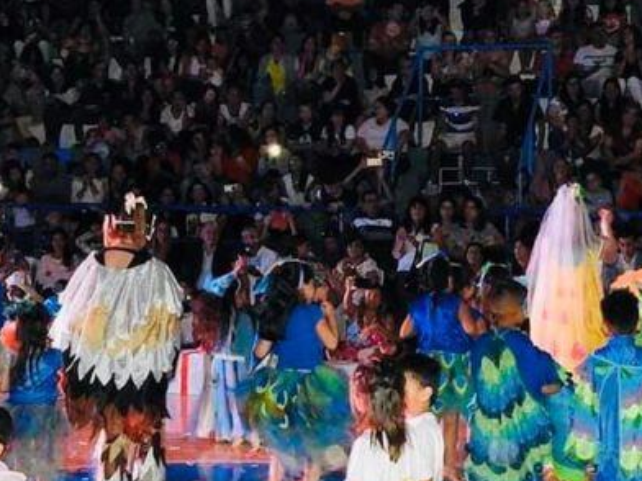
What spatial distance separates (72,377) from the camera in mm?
8063

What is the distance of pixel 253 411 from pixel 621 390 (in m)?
1.90

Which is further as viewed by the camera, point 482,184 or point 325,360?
point 482,184

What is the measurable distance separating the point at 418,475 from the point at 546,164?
8817 mm

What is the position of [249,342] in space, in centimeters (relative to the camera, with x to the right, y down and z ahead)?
(-46, 67, 1077)

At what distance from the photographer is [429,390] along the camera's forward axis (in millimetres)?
5667

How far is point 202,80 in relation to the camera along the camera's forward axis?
17.5 meters

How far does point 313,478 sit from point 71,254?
743 centimetres

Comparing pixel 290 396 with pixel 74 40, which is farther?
pixel 74 40

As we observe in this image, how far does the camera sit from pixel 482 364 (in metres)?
7.65

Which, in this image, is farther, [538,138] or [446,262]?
[538,138]

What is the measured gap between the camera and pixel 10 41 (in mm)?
19932

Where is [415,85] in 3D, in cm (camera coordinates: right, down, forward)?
(95, -155, 1656)

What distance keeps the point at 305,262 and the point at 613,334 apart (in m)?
1.84

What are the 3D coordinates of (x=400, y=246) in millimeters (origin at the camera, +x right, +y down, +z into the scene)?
(663, 48, 13716)

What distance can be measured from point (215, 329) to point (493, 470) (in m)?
3.09

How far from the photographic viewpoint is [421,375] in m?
5.63

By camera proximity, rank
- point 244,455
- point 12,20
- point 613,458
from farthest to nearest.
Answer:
point 12,20 > point 244,455 > point 613,458

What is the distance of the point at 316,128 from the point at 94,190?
7.41 ft

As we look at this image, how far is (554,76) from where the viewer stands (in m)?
15.6

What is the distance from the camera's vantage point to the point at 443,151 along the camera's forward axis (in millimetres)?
15240

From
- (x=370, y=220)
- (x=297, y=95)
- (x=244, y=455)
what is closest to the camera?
(x=244, y=455)

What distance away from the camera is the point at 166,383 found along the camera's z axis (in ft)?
26.7
